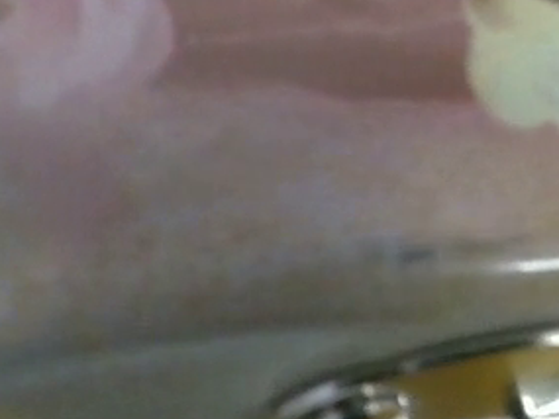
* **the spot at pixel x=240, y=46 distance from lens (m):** 0.054
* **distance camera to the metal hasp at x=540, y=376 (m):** 0.059
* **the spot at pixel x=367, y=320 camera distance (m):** 0.054
